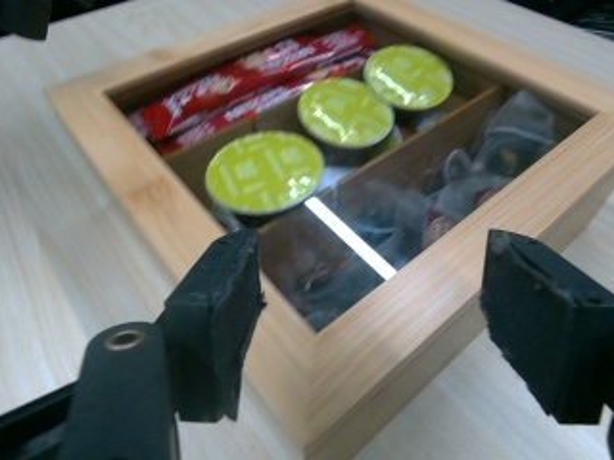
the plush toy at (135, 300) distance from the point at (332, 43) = not visible
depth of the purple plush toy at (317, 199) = can't see any purple plush toy
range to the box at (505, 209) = 16.1 cm
